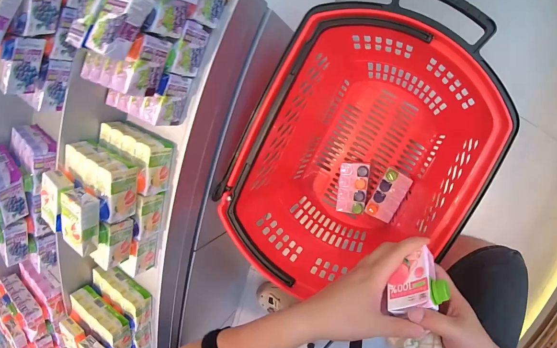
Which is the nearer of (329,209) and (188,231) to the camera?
(188,231)

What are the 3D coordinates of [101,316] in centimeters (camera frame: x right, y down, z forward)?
(-33.1, 24.4, 42.0)

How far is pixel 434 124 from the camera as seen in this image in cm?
68.8

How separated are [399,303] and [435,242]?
18.7 cm

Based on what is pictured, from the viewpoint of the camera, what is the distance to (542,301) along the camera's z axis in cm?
63.7

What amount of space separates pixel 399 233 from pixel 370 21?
0.481m

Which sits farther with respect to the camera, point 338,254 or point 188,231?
point 338,254

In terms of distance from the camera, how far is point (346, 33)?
468 millimetres

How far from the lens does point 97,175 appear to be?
337 mm

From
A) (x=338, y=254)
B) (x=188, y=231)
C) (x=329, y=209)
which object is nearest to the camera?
(x=188, y=231)

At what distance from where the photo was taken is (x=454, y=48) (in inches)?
14.20

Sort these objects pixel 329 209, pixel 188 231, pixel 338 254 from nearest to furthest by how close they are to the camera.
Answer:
pixel 188 231, pixel 338 254, pixel 329 209

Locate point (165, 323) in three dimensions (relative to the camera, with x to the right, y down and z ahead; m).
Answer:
(-0.237, 0.291, 0.509)

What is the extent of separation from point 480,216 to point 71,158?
0.996 m

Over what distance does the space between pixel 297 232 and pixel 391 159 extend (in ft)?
1.056

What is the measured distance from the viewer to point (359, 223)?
77.2cm

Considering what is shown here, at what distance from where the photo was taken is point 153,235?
0.440 meters

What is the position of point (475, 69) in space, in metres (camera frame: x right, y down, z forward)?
(0.287, -0.165, 0.352)

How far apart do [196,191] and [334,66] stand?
1.154 ft

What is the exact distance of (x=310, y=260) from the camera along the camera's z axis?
57.2 centimetres

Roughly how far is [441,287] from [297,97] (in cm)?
38.9

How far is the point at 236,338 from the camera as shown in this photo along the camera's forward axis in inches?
11.10
